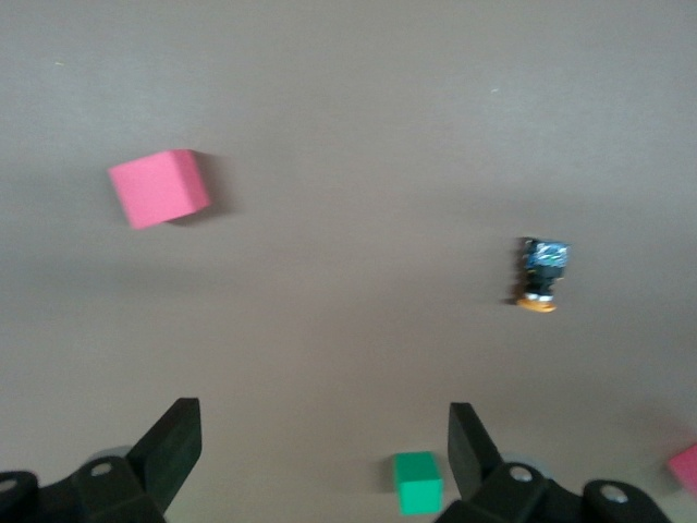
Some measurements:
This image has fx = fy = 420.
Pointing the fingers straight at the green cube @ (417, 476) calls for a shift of 89 millimeters to the right and 222 millimeters down.
